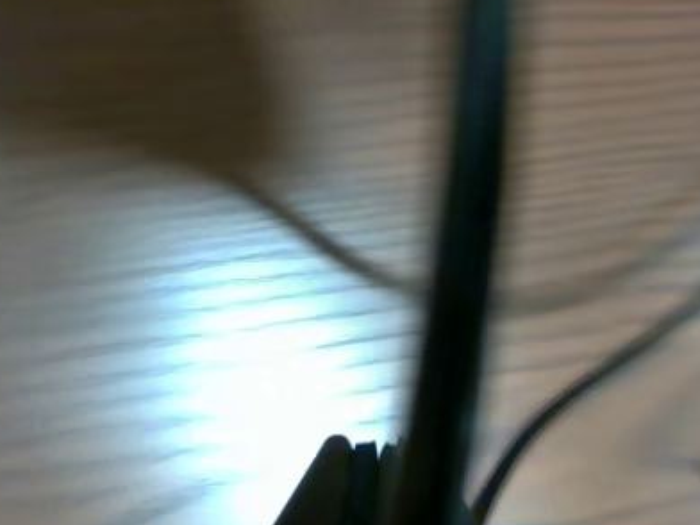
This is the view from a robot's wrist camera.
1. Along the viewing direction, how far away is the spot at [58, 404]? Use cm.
13.7 cm
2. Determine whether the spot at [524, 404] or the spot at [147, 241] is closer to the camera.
the spot at [147, 241]
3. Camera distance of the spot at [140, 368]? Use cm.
14.0 cm
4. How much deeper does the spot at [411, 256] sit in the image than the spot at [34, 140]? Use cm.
3.4 cm
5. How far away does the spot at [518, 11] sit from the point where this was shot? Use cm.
13.4 cm
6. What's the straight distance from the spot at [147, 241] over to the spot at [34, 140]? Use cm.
2.9 cm
